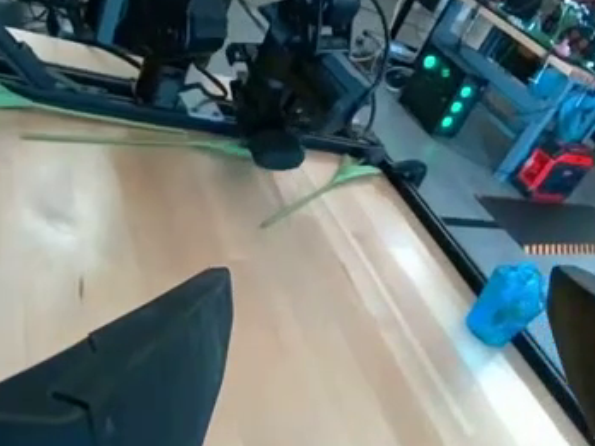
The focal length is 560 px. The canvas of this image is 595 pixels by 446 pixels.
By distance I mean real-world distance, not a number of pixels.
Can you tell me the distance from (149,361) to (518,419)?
590mm

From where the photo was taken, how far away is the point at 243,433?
44.2 cm

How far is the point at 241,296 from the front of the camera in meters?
0.559

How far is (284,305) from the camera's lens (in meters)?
0.573

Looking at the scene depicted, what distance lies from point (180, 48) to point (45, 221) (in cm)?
25.6

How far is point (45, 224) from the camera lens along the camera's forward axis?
0.534 metres

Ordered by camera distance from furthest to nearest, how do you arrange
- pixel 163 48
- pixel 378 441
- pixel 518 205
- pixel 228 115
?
pixel 518 205 > pixel 228 115 > pixel 163 48 > pixel 378 441

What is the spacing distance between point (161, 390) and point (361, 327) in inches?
20.99

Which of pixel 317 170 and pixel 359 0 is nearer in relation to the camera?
pixel 359 0

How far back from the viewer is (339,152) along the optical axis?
2.950 ft

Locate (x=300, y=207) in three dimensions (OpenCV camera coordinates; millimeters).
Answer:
(4, -21, 730)

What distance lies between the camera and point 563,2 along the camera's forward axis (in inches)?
134.48

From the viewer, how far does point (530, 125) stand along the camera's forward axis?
11.213ft

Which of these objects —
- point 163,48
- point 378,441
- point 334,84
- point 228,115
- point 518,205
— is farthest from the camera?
point 518,205

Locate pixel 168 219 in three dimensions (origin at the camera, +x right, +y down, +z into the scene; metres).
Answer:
(-0.137, -0.004, 0.609)

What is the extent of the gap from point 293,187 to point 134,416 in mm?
701

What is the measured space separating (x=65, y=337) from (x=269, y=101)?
13.38 inches

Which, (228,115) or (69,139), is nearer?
(69,139)

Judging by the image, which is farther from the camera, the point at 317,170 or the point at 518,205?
the point at 518,205

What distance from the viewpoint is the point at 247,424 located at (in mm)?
449

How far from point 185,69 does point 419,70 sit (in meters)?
3.549

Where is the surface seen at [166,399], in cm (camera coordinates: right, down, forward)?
(-1.7, 2.3, 7.5)

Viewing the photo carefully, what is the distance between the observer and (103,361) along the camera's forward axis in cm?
6.9
